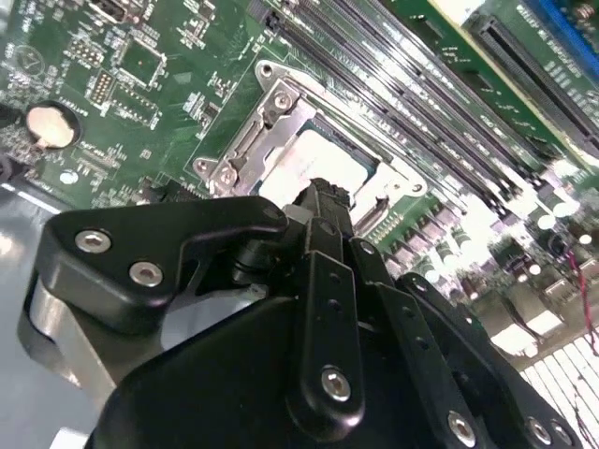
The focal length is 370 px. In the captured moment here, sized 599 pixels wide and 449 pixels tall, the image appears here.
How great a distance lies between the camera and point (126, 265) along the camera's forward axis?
69 mm

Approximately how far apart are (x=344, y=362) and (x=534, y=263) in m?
0.18

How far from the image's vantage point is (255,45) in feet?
0.51

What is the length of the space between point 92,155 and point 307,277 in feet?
0.48

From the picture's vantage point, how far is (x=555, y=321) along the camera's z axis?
8.04 inches

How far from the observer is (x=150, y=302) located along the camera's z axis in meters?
0.07

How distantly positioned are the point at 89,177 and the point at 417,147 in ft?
0.54

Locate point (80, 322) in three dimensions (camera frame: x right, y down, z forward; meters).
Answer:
(-0.039, 0.018, 0.066)

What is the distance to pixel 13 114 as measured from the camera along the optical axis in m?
0.17

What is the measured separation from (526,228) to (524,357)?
0.08 meters

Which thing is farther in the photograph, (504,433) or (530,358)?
(530,358)

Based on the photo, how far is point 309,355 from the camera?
66 mm

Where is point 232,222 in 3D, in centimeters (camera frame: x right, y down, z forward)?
(-1.7, 0.0, 9.8)

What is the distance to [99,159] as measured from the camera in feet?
0.60

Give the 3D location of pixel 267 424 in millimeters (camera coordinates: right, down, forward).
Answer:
(-5, 32, 58)

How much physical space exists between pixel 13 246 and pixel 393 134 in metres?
0.20

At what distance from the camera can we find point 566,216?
0.656ft

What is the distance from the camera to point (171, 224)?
8.5cm

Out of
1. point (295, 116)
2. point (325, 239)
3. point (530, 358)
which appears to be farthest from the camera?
point (530, 358)

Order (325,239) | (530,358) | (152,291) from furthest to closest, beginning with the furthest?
(530,358), (325,239), (152,291)

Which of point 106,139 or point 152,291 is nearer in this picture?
point 152,291

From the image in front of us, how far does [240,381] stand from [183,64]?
141 mm

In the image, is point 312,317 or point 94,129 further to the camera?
point 94,129
